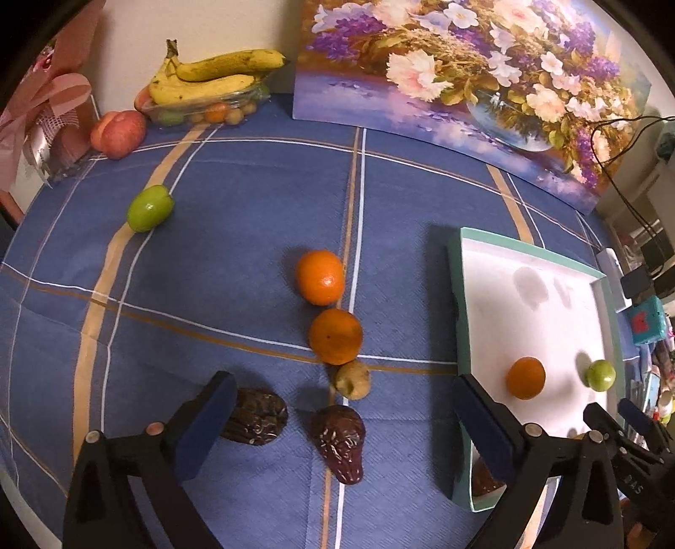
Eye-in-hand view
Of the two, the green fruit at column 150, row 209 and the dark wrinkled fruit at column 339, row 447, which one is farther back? green fruit
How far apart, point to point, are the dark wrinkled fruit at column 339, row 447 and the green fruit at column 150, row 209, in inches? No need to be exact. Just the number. 10
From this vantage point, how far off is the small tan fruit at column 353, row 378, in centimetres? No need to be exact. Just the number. 16
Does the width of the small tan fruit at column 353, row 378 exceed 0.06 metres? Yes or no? no
